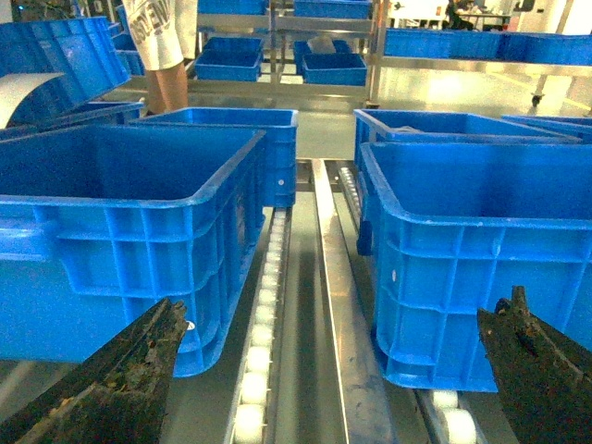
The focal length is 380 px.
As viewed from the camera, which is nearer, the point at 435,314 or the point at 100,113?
the point at 435,314

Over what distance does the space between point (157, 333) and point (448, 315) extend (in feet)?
0.865

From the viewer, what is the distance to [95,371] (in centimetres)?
7.0

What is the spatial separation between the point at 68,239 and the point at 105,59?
2.697ft

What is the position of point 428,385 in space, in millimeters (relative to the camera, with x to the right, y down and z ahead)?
(107, 134, 324)

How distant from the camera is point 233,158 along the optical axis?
1.410 ft

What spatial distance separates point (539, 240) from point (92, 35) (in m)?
1.025

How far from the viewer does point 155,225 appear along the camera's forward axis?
0.272 meters

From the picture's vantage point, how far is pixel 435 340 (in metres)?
0.310

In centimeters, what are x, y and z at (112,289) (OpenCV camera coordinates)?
(-15.1, 4.6, 29.4)

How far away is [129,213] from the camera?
10.50 inches

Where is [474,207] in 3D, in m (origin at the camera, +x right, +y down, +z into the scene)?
(0.273, -0.037, 0.603)

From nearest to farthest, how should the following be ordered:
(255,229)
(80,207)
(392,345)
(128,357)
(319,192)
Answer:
(128,357) → (80,207) → (392,345) → (255,229) → (319,192)

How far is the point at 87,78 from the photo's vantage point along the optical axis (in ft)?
2.752

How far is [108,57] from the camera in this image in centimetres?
92.1

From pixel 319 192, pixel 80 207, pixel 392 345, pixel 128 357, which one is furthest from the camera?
pixel 319 192

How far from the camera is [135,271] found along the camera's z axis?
289mm

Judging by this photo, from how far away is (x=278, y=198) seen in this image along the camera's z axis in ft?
2.493

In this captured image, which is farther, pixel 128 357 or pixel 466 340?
pixel 466 340

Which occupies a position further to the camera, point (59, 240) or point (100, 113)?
point (100, 113)

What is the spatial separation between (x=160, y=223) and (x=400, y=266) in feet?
0.601

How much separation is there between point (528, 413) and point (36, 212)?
0.992ft

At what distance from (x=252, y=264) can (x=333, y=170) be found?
0.589 meters
